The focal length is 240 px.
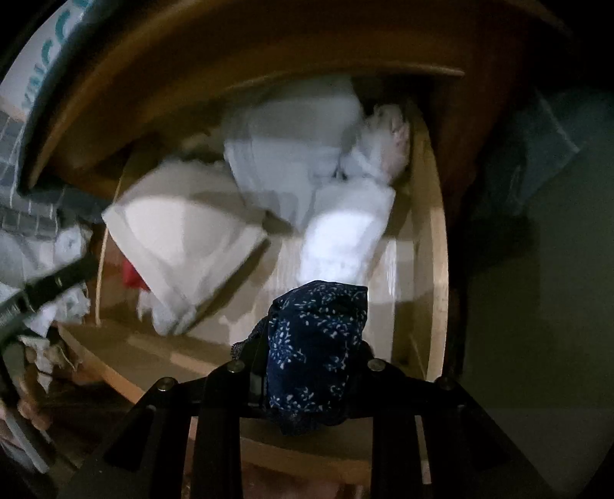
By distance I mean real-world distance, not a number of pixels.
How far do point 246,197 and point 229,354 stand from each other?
6.32 inches

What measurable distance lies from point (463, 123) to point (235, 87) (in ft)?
0.451

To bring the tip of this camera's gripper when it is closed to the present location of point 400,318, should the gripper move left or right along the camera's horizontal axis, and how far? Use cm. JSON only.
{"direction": "right", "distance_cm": 8.2}

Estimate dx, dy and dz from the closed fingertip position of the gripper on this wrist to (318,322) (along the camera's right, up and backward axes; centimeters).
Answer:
(0.3, 1.4, 4.5)

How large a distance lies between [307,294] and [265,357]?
0.099 feet

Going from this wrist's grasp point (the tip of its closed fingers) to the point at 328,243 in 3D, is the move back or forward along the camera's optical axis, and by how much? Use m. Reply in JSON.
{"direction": "forward", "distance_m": 0.041}

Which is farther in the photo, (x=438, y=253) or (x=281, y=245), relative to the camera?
(x=281, y=245)

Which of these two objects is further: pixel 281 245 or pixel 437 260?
pixel 281 245

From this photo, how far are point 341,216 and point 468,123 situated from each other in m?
0.114

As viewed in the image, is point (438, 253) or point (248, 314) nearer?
point (438, 253)

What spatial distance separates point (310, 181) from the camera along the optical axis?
20.9 cm

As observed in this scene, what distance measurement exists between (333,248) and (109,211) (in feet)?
0.696

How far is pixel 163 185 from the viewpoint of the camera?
17.7 centimetres

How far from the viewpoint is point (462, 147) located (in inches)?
4.93

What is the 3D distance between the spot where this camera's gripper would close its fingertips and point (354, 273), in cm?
5.7

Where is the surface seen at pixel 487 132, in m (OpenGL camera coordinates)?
(0.116, 0.082, -0.101)

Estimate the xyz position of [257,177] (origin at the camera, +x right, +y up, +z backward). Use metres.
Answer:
(-0.045, 0.076, -0.203)

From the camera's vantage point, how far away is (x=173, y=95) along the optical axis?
97 millimetres

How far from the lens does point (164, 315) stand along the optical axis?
20.9 centimetres

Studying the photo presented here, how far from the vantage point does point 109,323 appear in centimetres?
22.8

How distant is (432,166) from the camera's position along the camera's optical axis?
14.2cm

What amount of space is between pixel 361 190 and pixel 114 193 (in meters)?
0.329

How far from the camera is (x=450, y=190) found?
0.181m

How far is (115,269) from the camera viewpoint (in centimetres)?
24.4

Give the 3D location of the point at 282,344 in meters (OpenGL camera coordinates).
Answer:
(-0.009, -0.030, -0.081)
